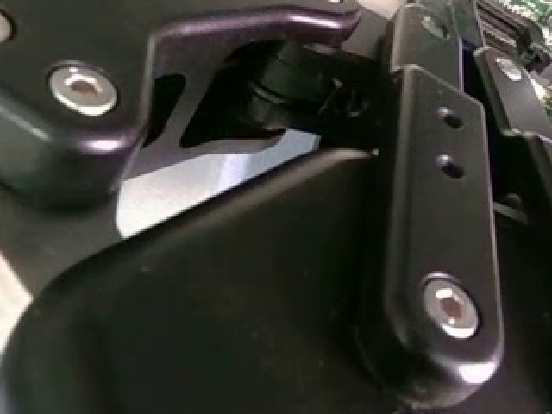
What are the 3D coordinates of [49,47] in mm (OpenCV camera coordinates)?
(-26, -19, 82)

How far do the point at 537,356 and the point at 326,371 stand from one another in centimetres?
2.9

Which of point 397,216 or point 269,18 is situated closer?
point 397,216

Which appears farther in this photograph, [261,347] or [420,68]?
[420,68]

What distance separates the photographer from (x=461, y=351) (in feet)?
0.221

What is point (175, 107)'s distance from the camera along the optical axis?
0.104 meters

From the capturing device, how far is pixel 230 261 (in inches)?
2.92

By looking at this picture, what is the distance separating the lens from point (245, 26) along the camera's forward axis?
0.104 meters

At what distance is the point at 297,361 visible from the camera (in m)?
0.068

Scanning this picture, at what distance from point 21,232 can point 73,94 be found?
0.016m

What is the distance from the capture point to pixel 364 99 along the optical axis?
0.119 m

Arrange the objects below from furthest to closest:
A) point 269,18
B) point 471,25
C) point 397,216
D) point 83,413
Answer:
1. point 471,25
2. point 269,18
3. point 397,216
4. point 83,413

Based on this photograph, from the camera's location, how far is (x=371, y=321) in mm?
70

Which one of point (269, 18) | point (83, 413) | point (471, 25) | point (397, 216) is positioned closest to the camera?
point (83, 413)

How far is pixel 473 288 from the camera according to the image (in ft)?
0.244

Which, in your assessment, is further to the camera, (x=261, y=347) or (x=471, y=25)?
(x=471, y=25)

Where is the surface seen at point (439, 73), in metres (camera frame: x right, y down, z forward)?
(0.028, -0.023, 0.115)

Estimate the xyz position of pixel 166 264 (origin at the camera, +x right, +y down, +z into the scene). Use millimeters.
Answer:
(-11, 6, 71)

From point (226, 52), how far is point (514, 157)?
0.050 m

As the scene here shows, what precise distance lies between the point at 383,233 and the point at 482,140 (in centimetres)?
3.1

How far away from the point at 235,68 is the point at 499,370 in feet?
0.217

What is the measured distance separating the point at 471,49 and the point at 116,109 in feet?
0.272

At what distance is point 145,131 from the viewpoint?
0.268ft
